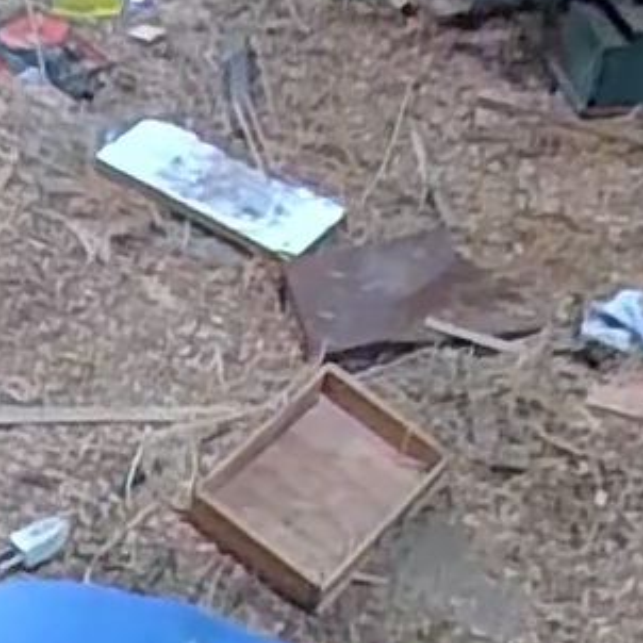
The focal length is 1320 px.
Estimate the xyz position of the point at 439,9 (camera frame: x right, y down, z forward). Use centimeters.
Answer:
(11.8, -31.7, 137.6)

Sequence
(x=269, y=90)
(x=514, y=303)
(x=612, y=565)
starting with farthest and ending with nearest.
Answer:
(x=269, y=90) > (x=514, y=303) > (x=612, y=565)

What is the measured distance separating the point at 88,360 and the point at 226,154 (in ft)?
0.906

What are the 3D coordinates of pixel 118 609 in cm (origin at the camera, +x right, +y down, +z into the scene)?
(-7.2, 10.3, 46.4)

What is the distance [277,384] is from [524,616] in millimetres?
246

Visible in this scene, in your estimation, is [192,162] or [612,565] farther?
[192,162]

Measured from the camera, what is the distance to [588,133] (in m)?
1.220

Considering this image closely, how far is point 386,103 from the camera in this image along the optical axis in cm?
128.0

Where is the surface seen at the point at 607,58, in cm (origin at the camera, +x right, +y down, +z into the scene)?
(24.8, -23.0, 120.2)

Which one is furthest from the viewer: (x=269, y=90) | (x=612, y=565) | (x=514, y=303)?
(x=269, y=90)

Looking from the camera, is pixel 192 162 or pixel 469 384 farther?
pixel 192 162

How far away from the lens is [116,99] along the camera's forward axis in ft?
4.164

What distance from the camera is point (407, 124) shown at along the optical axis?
1.245 meters

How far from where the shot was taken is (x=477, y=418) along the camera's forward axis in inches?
39.22

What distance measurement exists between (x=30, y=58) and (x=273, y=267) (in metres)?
0.372

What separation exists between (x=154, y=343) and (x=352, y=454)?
0.632ft

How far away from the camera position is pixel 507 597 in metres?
0.916

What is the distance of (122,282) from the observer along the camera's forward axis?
3.573 feet

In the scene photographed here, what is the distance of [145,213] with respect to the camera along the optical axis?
3.737 feet

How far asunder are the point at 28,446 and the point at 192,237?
266mm

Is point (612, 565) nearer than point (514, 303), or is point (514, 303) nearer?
point (612, 565)

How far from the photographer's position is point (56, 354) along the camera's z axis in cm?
101.1

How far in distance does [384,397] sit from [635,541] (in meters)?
0.203
